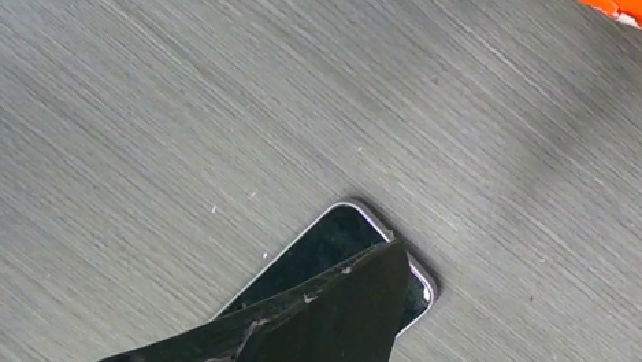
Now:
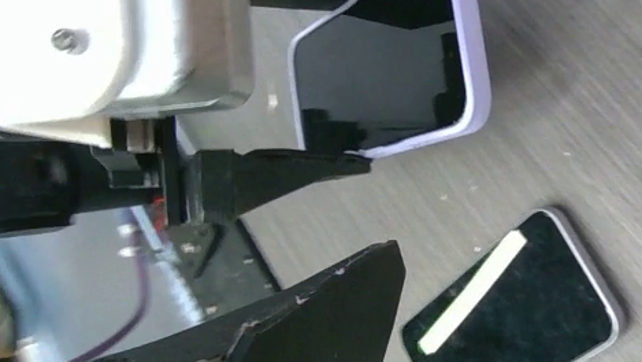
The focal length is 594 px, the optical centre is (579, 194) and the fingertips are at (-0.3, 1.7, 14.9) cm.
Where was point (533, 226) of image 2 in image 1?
[331, 221]
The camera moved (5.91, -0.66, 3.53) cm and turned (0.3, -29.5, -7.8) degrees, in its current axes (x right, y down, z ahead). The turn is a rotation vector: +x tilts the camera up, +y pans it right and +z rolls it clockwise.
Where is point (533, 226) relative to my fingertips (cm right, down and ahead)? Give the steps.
In image 1: (331, 221)
Lens distortion: small
With the camera's turn undone = (331, 221) rotated by (-0.3, 29.5, 7.8) degrees = (648, 211)
Parallax in x = 648 − 533 = 115 px
Pixels from centre = 648 − 579 = 69 px
Depth = (focal length × move right − pixels from centre × move ahead) ÷ parallax = (594 × 5.91 − 69 × 3.53) ÷ 115 = (3510.54 − 243.57) ÷ 115 = 3266.97 ÷ 115 = 28.4 cm
Right of the camera = (x − centre x) × depth ÷ focal length = (533 − 579) × 28.4 ÷ 594 = -2.2 cm
Down from the camera = (y − centre y) × depth ÷ focal length = (226 − 194) × 28.4 ÷ 594 = 1.5 cm
From the fingertips = (right, down, depth) − fingertips = (-2.2, 1.5, 28.4) − (-0.3, 1.7, 14.9) = (-1.9, -0.2, 13.5) cm
Is that point where the fingertips would close? no
